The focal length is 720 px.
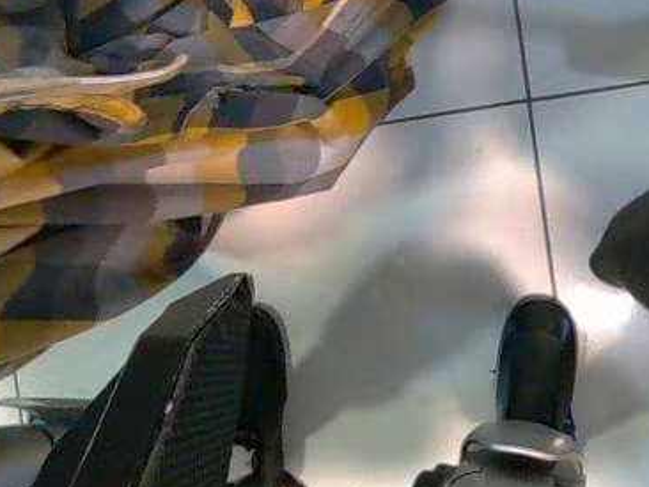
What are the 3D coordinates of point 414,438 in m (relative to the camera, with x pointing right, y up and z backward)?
(0.086, -0.184, -0.685)

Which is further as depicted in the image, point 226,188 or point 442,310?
point 442,310

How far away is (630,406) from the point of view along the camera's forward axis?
626 millimetres

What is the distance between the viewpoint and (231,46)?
61.2cm

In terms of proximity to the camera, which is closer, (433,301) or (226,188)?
(226,188)

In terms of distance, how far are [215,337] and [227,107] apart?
1.517 ft

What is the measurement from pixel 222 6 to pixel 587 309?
0.45 m

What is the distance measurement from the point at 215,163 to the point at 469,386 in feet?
1.05

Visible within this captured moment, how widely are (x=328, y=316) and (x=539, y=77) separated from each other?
302 mm

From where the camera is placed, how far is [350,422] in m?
0.70

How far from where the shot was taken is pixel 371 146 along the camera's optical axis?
68.1cm

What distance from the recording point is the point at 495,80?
64.4 cm

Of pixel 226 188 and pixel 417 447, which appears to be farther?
pixel 417 447

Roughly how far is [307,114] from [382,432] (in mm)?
318

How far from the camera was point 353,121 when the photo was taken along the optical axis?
588mm

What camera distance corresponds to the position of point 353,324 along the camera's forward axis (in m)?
0.69

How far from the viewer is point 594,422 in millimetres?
635

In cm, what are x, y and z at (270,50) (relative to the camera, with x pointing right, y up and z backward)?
(-4.5, 16.3, -60.2)

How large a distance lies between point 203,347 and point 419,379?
61.0 centimetres

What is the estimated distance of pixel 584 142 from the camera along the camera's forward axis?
0.62 meters

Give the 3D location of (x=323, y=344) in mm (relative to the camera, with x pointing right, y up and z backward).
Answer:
(1, -97, -705)
